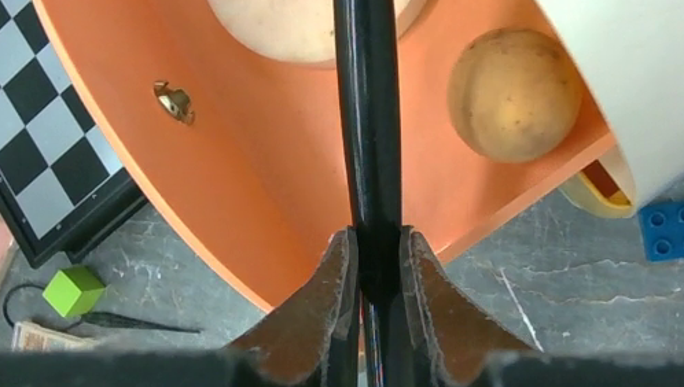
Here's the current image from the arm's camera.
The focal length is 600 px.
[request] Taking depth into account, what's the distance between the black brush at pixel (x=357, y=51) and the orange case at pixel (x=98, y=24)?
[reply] Roughly 4.1 inches in a straight line.
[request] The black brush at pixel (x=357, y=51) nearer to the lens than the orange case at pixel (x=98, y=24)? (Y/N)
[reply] Y
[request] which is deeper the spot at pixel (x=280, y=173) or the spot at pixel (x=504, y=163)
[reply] The spot at pixel (x=280, y=173) lies farther out.
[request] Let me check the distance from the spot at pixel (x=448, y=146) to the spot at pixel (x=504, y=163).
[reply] Best guess: 0.8 inches.
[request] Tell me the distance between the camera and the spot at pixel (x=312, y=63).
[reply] It's roughly 8.1 inches from the lens.
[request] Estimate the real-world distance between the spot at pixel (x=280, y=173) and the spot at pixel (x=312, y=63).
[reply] Best guess: 1.6 inches.
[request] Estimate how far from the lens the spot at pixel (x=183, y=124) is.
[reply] Roughly 7.8 inches.
